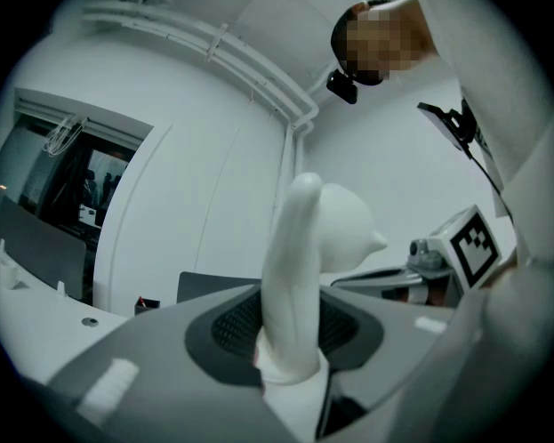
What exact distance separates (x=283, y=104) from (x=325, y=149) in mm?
733

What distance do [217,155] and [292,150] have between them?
917 millimetres

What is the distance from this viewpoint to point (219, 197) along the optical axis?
0.851 m

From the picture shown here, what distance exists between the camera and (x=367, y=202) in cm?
92.1

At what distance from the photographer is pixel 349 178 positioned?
1089 millimetres

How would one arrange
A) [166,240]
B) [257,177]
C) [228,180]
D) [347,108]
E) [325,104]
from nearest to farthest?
[166,240] < [228,180] < [257,177] < [347,108] < [325,104]

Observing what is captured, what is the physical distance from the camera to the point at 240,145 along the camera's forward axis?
1.019 m

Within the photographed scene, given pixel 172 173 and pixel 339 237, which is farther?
pixel 172 173

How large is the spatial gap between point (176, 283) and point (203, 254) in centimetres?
22.3

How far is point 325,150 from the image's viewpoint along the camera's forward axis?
1.378 meters

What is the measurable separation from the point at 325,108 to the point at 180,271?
8.523 ft

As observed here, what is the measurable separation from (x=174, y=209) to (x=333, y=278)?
1.156 metres

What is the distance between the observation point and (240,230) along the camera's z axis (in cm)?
91.9

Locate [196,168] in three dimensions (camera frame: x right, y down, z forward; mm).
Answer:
(-529, -344, 766)

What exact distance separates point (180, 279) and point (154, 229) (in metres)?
0.354

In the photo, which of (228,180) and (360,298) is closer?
(360,298)

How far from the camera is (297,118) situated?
1.374 m

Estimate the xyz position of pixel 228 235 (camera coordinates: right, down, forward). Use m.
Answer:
(-0.322, 0.092, 0.854)

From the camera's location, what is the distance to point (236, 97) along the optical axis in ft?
3.461

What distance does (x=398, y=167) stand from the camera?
78.8 cm

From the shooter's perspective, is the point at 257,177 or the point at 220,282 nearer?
the point at 220,282

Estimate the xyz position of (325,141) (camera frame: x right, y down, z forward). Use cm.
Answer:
(58.0, -96.5, 142.8)

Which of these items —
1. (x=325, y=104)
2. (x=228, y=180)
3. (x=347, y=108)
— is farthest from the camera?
(x=325, y=104)
